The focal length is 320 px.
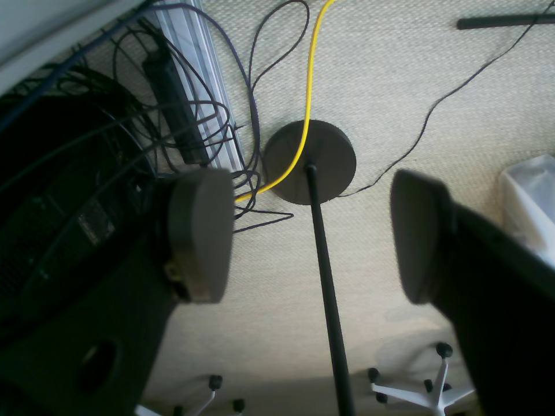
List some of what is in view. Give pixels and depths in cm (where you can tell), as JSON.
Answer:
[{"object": "yellow cable", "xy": [310, 74]}, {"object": "black stand", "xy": [310, 163], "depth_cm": 71.4}]

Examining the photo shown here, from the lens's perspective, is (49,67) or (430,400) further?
(430,400)

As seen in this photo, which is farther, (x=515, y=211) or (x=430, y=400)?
(x=430, y=400)

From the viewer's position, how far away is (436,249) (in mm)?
80

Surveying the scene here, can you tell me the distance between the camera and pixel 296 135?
67.1 centimetres

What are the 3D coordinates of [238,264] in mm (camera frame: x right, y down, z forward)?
(-119, 179, 1014)

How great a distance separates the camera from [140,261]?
79 millimetres

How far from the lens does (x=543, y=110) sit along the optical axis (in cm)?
64.5

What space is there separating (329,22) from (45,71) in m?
0.506

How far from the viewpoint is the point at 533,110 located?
2.116 feet

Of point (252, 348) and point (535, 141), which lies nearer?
point (535, 141)

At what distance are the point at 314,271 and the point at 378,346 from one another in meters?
0.751

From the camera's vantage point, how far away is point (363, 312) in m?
1.264

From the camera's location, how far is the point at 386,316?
1.298 meters

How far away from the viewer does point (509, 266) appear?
2.40 inches

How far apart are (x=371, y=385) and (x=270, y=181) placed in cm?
158.5

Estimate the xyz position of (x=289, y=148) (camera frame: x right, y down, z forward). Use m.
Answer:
(0.028, -0.130, 0.689)

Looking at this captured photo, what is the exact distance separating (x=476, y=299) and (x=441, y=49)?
0.643 m
